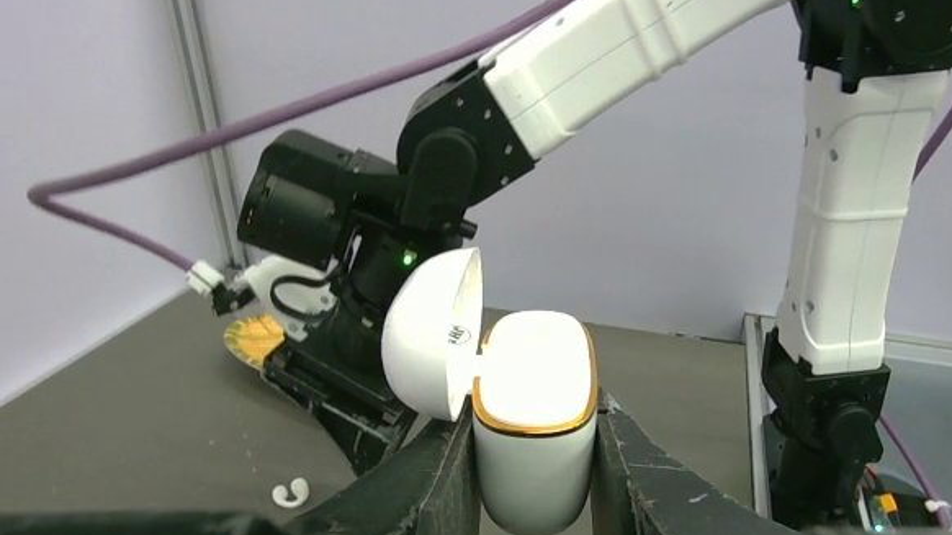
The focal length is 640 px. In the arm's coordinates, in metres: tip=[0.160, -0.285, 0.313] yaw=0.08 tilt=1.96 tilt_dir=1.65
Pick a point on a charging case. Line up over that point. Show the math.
Charging case: at (532, 383)
Where the gripper would land: (535, 405)
Gap right in the picture ≈ 0.000 m
Gap up in the picture ≈ -0.026 m (measured in the arm's xy plane; from this camera angle, the point appears above the landing spot)
Picture right, in the arm's axes = (cos(yaw), sin(yaw)) = (cos(0.08), sin(0.08)) = (0.997, 0.080)
Picture up, in the arm's axes = (-sin(yaw), cos(yaw)) = (-0.080, 0.997)
Move = gap right · picture right + gap up · picture up = 0.000 · (0.997, 0.080) + (-0.026) · (-0.080, 0.997) = (0.002, -0.026) m
Goal = tip + move = (0.160, -0.285) + (0.002, -0.026) = (0.162, -0.311) m
Distance to move = √(0.002² + (-0.026)²) = 0.026 m
Already lined up (within 0.02 m)? 0.026 ≥ 0.02, so no
